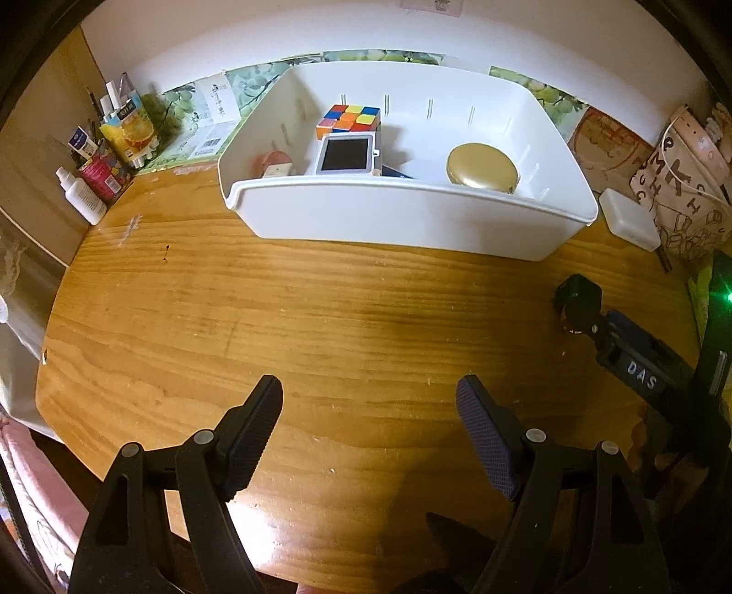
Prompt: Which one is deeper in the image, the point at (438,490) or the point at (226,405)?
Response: the point at (226,405)

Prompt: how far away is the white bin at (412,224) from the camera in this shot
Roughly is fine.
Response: around 210 millimeters

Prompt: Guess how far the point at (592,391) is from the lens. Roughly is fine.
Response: around 191 millimeters

